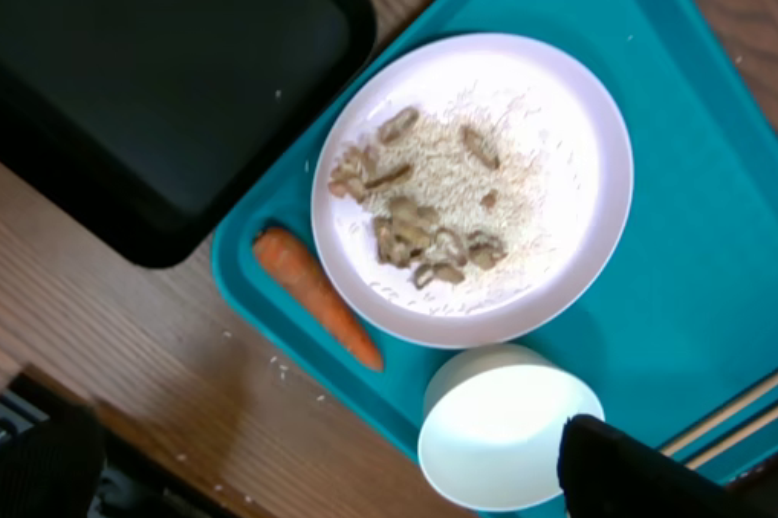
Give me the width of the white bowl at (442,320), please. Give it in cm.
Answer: 18.7 cm.
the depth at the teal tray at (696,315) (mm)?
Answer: 340 mm.
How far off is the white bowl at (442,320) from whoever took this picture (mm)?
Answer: 327 mm.
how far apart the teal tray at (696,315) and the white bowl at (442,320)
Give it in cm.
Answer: 18.0 cm.
